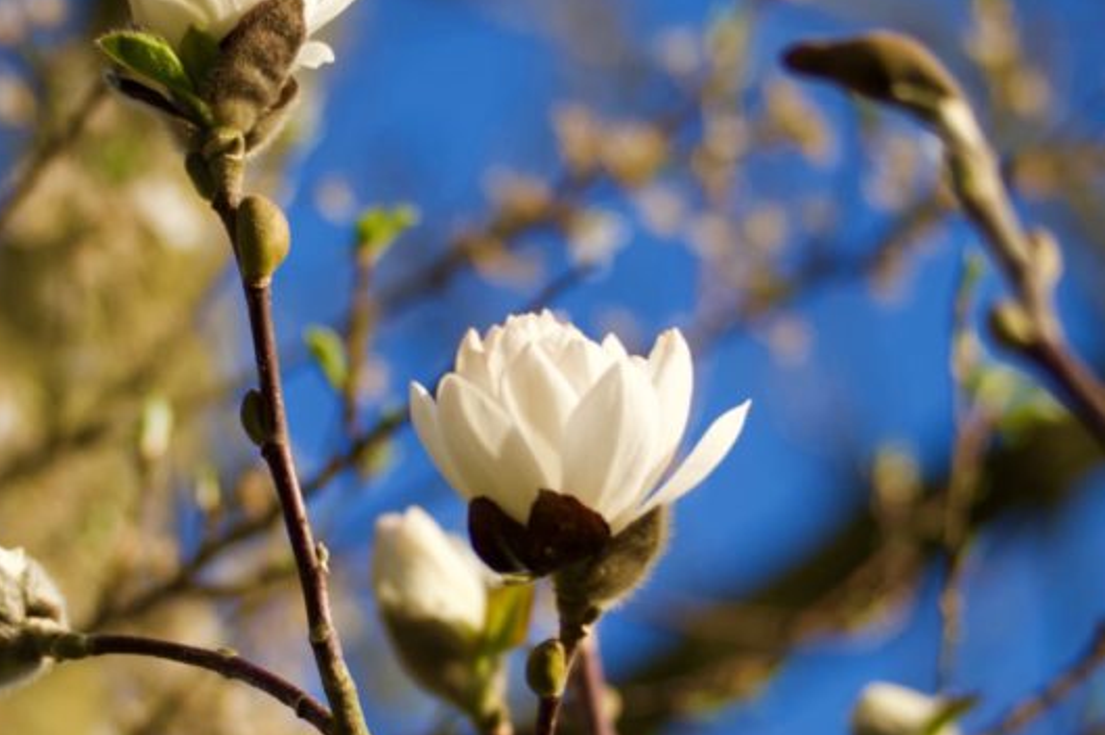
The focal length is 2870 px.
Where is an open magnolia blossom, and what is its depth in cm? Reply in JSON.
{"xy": [565, 439], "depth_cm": 47.5}
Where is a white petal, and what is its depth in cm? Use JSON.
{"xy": [615, 441], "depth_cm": 47.3}
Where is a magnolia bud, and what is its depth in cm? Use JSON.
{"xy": [445, 610], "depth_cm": 57.5}
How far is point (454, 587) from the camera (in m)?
0.579
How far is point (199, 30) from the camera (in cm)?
49.8
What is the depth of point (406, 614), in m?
0.575
